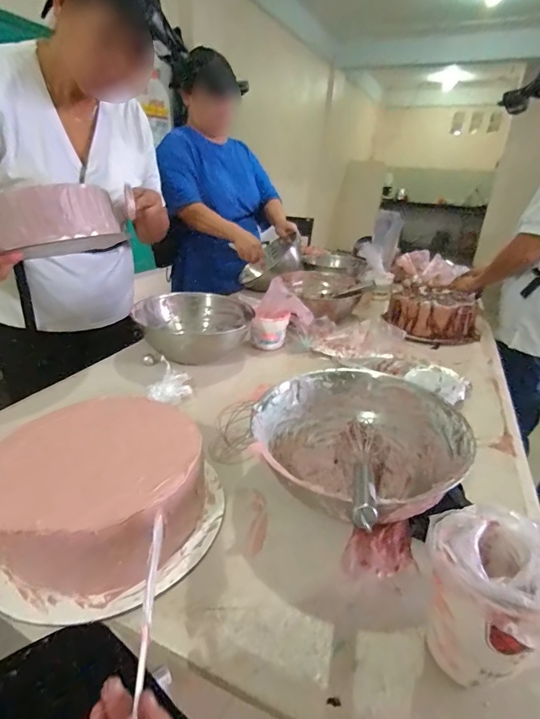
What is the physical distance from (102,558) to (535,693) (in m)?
0.353

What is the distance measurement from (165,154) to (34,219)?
0.800m

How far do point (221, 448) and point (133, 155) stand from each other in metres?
0.728

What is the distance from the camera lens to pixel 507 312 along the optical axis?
1.024 metres

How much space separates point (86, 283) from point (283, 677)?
34.78 inches

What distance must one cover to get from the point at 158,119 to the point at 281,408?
2596 millimetres

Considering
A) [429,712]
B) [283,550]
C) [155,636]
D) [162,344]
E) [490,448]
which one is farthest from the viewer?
[162,344]

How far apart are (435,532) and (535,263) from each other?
0.907 meters

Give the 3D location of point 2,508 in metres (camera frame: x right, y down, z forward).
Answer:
(-0.220, 0.123, 0.319)

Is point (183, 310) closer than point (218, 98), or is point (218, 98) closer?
point (183, 310)

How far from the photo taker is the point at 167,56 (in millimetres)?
688

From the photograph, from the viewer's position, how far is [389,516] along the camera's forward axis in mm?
355

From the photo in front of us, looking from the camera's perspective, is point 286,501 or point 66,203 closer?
point 286,501

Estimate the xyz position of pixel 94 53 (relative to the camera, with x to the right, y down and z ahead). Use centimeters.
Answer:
(-31.9, -55.7, 70.5)

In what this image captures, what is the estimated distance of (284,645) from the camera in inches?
12.40

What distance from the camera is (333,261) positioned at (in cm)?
140.9

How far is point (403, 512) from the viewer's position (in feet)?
1.164

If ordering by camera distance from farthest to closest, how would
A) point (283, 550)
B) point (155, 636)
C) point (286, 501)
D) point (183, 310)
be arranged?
point (183, 310)
point (286, 501)
point (283, 550)
point (155, 636)

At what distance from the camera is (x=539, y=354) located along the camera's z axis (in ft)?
3.257

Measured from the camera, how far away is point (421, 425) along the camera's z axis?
50.5 centimetres

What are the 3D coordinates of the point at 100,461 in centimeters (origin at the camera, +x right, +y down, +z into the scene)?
(-16.2, 9.8, 37.1)

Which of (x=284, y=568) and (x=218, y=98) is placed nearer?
(x=284, y=568)

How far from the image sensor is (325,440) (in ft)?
1.767
